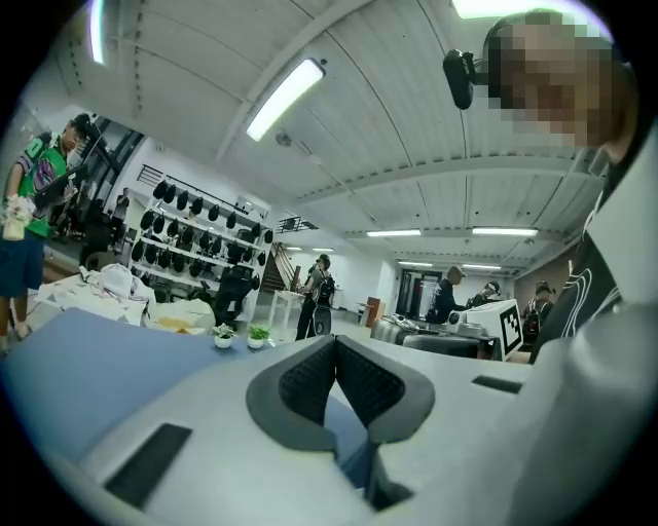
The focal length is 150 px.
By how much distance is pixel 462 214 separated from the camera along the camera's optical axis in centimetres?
241.8

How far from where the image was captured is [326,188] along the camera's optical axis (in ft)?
9.55

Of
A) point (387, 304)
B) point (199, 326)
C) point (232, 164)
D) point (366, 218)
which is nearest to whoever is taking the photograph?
point (199, 326)

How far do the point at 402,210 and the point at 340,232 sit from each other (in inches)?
86.90

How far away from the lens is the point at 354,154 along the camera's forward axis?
76.11 inches

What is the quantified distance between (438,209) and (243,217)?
3.50m

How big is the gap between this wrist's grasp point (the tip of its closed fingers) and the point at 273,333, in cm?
294.8

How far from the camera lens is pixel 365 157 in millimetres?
1938

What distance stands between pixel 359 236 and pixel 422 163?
9.919 feet

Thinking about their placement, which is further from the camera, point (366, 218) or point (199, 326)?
point (366, 218)

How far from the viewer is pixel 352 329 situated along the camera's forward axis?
4.22 metres

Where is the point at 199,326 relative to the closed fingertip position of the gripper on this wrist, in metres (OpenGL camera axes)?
(-1.481, -0.685, -1.236)

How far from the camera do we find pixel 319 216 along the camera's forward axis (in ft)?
13.78

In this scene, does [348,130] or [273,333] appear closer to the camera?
[348,130]

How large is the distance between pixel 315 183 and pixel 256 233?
4.809 feet

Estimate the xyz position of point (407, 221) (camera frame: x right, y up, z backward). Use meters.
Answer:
(1.759, 0.909, -3.349)

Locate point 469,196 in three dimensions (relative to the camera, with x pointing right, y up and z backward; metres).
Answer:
(2.231, 1.036, -1.927)

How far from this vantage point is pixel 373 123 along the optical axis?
138.2 centimetres

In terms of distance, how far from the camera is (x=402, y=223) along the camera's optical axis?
3516 mm

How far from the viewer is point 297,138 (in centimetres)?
179.6

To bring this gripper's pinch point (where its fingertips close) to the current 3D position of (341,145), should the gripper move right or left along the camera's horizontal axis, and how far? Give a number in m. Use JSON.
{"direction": "right", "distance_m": 0.124}

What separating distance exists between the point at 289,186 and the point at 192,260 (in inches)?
91.34

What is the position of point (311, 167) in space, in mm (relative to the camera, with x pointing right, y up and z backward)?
(-357, 1576, -2401)

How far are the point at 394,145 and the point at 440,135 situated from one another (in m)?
0.57

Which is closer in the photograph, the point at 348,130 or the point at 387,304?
the point at 348,130

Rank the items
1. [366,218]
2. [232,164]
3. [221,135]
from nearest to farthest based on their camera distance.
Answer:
[221,135], [232,164], [366,218]

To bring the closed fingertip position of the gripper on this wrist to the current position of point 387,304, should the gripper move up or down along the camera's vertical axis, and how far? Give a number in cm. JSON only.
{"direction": "down", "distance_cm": 151.5}
